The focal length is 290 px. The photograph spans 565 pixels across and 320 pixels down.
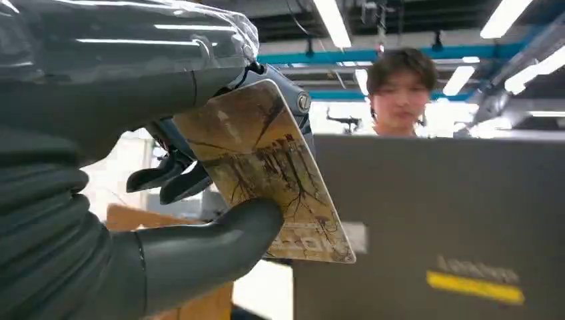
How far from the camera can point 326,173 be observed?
11.55 inches

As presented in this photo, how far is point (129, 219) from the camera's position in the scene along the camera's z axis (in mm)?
359
